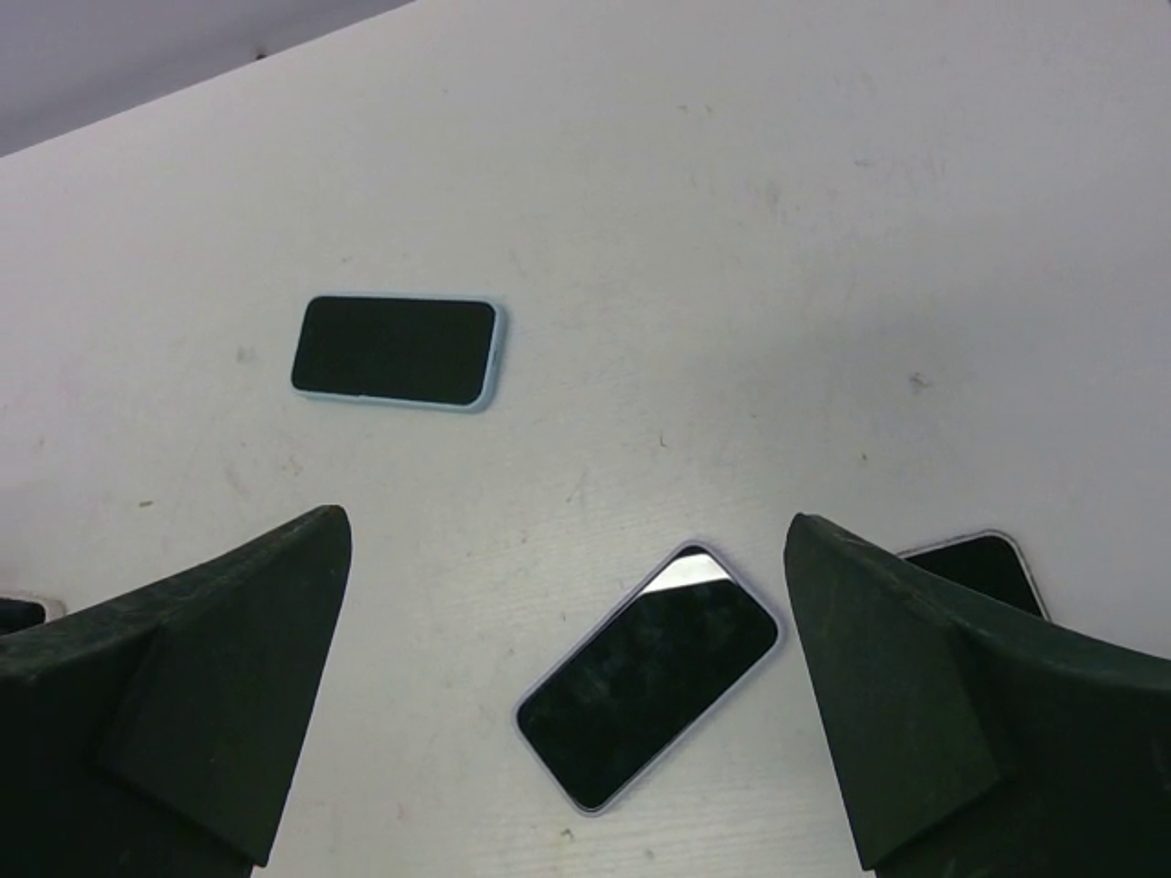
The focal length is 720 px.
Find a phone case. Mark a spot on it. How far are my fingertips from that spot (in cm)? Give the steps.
Where the fingertips would meet: at (567, 527), depth ≈ 14.9 cm
Phone case: at (758, 595), depth ≈ 38.9 cm
Forward = object depth − fingertip depth = 38.9 − 14.9 = 24.0 cm
Right of the fingertips ≈ 9.8 cm
Down from the fingertips ≈ 6.7 cm
Total distance = √(forward² + right² + down²) = √(24.0² + 9.8² + 6.7²) = 26.8 cm
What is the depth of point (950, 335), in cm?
39.3
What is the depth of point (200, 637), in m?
0.090
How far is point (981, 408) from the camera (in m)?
0.381
